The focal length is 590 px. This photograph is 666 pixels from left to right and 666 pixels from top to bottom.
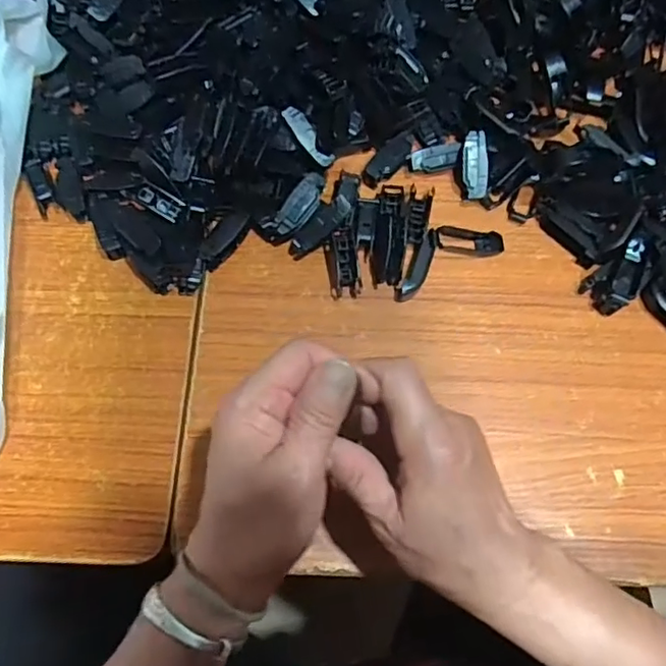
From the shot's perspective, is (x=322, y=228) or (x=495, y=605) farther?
(x=322, y=228)

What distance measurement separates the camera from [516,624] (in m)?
0.272

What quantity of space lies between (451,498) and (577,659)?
0.302ft

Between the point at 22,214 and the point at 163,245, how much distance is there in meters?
0.125

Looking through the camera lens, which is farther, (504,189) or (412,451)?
(504,189)

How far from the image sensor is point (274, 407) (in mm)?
271

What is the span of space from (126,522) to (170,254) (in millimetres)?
172

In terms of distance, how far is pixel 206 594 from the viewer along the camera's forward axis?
255 mm

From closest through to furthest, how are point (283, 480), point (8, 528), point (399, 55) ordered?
point (283, 480), point (8, 528), point (399, 55)

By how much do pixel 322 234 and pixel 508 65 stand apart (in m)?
0.206

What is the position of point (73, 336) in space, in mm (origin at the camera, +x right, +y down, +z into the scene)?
(-176, 2, 399)

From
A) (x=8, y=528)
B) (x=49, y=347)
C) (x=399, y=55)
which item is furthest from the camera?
(x=399, y=55)

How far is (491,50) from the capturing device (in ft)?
1.498

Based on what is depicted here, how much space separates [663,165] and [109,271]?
0.409 meters

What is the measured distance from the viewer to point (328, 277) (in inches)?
16.50

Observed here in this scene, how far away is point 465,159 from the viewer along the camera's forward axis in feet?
1.418

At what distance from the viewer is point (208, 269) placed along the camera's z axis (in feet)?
1.354

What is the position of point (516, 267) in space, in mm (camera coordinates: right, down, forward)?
(134, -48, 427)

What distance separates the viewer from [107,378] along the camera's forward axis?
39.1 centimetres

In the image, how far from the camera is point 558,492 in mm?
367

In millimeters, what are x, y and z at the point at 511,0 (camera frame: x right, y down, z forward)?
(147, -273, 481)
